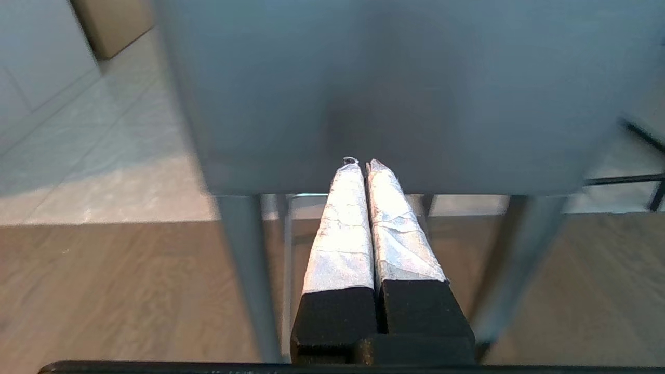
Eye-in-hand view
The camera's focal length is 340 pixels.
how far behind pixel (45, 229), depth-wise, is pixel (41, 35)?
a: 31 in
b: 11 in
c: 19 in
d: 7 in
c
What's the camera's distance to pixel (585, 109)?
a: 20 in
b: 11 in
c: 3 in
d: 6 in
b
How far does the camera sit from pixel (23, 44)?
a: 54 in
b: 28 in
a
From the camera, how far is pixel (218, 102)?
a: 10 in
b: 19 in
a
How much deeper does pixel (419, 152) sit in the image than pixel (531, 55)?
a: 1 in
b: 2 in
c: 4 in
b
